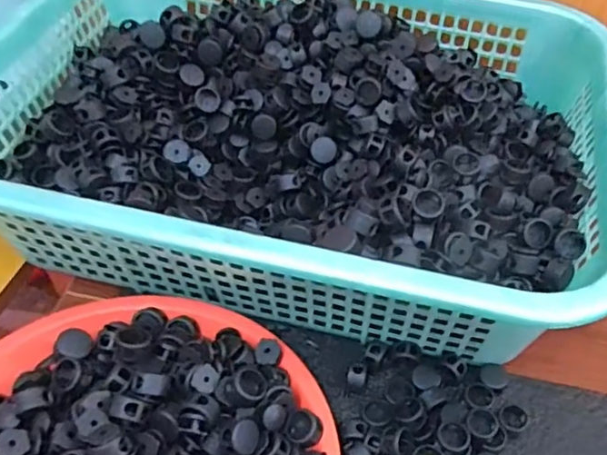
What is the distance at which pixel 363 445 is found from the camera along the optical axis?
28.6 centimetres

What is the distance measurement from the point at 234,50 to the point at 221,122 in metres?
0.051

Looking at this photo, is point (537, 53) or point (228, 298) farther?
point (537, 53)

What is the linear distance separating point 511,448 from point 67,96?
0.340m

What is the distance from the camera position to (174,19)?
42.6cm

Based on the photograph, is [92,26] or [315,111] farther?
[92,26]

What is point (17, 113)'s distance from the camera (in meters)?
0.407

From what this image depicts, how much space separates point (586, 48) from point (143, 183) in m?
0.316

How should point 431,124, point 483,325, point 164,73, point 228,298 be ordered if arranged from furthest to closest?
point 164,73, point 431,124, point 228,298, point 483,325

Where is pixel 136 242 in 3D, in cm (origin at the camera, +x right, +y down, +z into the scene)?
(-8.6, 1.0, 32.2)

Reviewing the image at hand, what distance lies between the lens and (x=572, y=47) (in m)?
0.438

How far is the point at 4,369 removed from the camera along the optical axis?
0.304 meters

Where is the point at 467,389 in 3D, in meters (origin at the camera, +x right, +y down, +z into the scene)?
(0.091, 0.090, 0.318)

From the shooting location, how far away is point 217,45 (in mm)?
433

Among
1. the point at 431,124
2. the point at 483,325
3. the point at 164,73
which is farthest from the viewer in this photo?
the point at 164,73

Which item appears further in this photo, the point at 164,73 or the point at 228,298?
the point at 164,73

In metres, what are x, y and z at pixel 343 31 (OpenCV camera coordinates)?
(0.028, -0.128, 0.421)

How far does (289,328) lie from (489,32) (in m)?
0.277

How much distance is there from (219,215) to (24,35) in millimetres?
172

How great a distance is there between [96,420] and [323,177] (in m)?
0.200

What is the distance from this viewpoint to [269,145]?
1.362 ft

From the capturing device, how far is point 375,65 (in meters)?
0.397

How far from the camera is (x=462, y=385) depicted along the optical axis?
1.046ft
